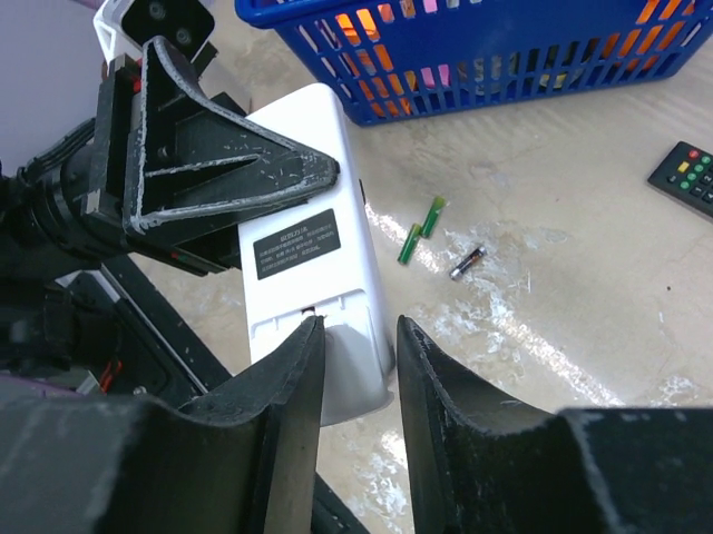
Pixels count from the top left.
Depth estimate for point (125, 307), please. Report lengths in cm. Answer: 53.0 cm, roughly.
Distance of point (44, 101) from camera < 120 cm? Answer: Yes.
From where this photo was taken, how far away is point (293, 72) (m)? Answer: Looks like 0.548 m.
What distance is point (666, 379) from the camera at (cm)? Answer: 37.1 cm, roughly.
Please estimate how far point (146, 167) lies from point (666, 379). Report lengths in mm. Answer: Just about 420 mm.
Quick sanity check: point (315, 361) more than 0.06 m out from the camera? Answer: Yes.
